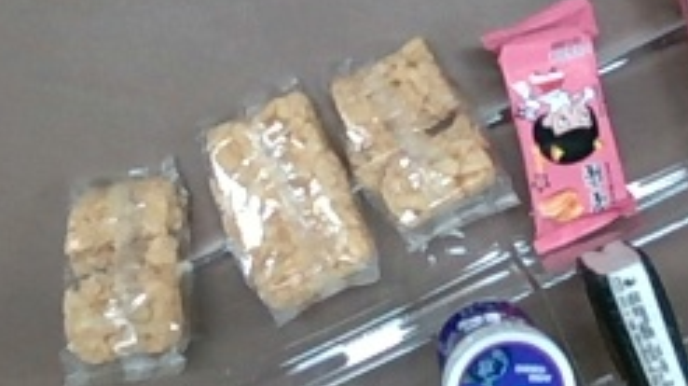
If the blue-labelled canister and the crumbly snack packets @ (x=275, y=199) were accidentally swapped, on which side of the crumbly snack packets @ (x=275, y=199) would the blue-labelled canister then be, right or left?
left
In image coordinates where y increases downward, which object has the smaller y value: the blue-labelled canister or the crumbly snack packets @ (x=275, y=199)?
the crumbly snack packets
Reading the picture downward from its upper edge, which comes last, the crumbly snack packets @ (x=275, y=199) or the blue-labelled canister?
the blue-labelled canister
Sweeping the gripper from the image's right edge toward its left edge, which object does it meet first, the crumbly snack packets @ (x=275, y=199) or the blue-labelled canister?
the blue-labelled canister
